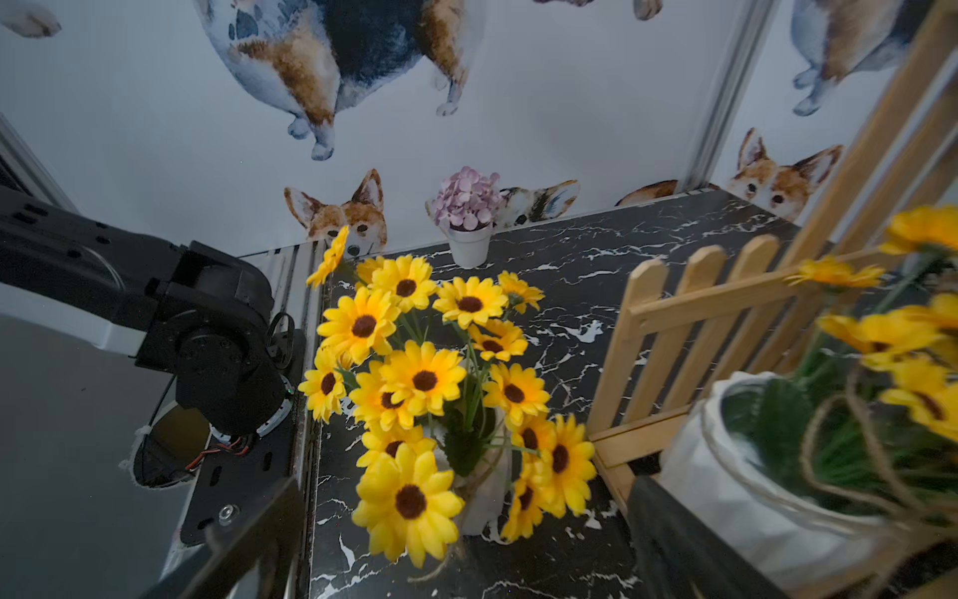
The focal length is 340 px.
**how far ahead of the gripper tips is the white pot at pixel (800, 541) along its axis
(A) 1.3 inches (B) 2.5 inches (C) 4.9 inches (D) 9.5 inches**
(A)

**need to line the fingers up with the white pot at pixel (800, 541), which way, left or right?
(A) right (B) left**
(A)

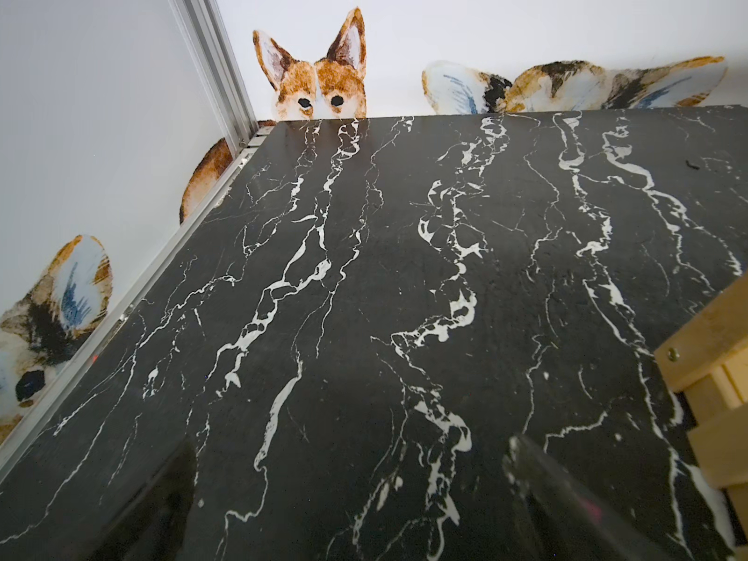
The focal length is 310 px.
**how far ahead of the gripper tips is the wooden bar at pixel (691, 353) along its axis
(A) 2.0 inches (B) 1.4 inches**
(A)

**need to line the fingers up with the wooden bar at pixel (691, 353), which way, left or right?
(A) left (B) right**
(B)

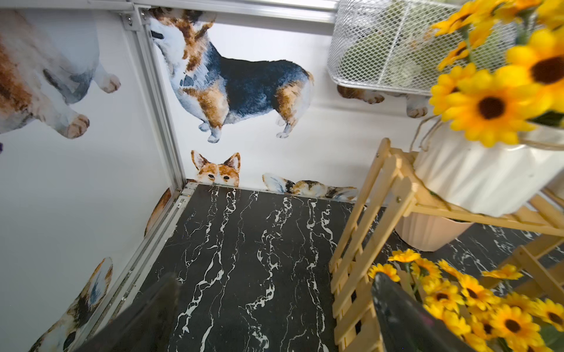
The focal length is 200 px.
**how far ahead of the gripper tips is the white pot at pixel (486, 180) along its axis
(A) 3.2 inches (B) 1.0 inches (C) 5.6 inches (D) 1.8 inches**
(A)

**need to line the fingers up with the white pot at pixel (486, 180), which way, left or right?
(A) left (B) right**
(B)

